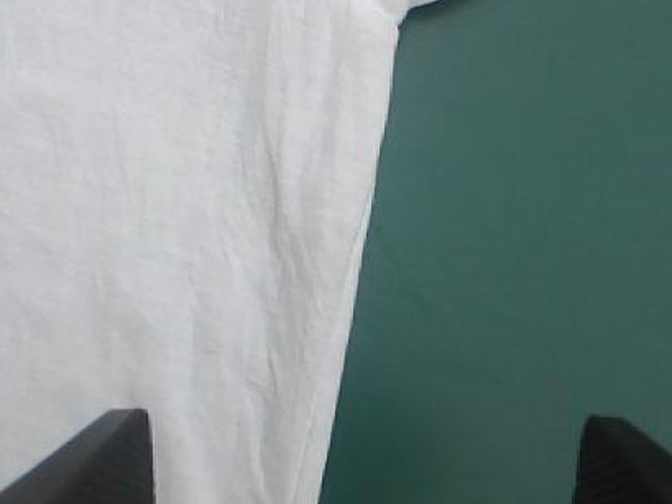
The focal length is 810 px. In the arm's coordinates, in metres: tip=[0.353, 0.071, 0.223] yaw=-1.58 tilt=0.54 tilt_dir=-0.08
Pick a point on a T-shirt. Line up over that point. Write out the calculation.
T-shirt: at (79, 148)
Where the gripper would land: (339, 432)
Gap right in the picture ≈ -0.085 m
Gap up in the picture ≈ 0.089 m
Picture right, in the arm's axes = (cos(yaw), sin(yaw)) = (cos(-1.58), sin(-1.58)) = (-0.009, -1.000)
Picture up, in the arm's axes = (-sin(yaw), cos(yaw)) = (1.000, -0.009)
Move = gap right × picture right + gap up × picture up = -0.085 × (-0.009, -1.000) + 0.089 × (1.000, -0.009) = (0.090, 0.084) m
Target = tip + move = (0.353, 0.071) + (0.090, 0.084) = (0.443, 0.155) m
Length of the move = √(0.090² + 0.084²) = 0.123 m
Lined up before the move (within 0.02 m)? 0.123 ≥ 0.02, so no
